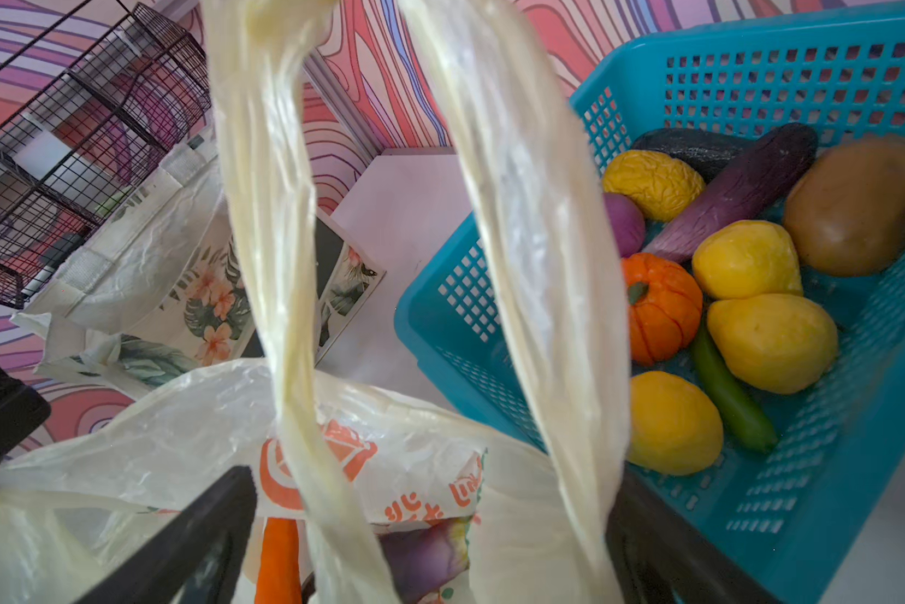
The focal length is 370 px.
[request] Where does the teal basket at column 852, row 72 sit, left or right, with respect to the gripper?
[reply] right
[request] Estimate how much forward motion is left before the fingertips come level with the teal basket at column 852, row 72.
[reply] 8.9 in
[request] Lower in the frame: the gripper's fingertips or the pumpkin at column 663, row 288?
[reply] the gripper's fingertips
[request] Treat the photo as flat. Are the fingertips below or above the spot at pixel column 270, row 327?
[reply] below
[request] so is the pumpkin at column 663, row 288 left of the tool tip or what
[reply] no
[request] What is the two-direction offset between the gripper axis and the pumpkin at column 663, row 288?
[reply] right 6.6 in and down 1.4 in
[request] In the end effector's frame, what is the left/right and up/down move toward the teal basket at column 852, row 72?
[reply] right 12.0 in and up 3.5 in
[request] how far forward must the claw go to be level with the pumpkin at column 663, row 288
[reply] 6.3 in
